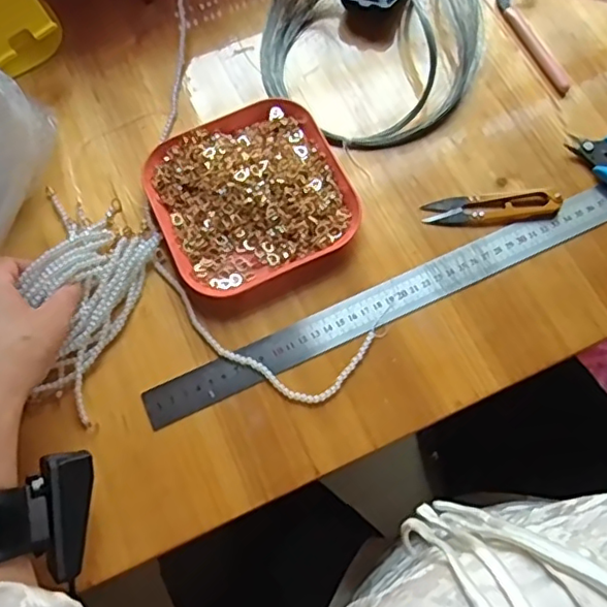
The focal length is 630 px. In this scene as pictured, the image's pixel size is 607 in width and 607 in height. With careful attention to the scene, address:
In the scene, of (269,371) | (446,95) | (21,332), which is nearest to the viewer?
(21,332)

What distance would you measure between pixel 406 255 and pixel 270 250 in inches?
4.00

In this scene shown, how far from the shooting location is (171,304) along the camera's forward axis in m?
0.466

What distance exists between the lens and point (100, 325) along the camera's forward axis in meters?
0.453

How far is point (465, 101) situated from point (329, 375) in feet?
0.846

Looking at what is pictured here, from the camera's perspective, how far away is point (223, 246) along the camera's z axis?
0.471 metres

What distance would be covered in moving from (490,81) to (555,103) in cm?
5.5

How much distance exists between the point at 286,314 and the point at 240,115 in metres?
0.169

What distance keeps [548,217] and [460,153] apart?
8.4cm

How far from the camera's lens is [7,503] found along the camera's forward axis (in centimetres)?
33.7

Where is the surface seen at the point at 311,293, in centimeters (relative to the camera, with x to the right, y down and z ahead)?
(0.6, -0.8, 46.6)

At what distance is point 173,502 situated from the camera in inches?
16.58

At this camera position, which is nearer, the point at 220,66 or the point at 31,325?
the point at 31,325

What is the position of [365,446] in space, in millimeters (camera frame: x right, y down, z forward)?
(42, 97, 428)

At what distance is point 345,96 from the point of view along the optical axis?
516 millimetres

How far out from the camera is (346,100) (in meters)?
0.514

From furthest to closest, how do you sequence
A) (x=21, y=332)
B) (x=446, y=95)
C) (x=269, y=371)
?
(x=446, y=95)
(x=269, y=371)
(x=21, y=332)

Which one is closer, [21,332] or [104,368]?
[21,332]

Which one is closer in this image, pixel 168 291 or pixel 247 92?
pixel 168 291

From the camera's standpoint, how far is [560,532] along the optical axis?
27.8cm

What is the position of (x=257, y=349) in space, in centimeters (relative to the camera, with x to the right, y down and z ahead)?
(-3.3, 3.3, 45.2)

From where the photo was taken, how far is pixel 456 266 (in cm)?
46.5

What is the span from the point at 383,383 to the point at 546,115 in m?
0.258
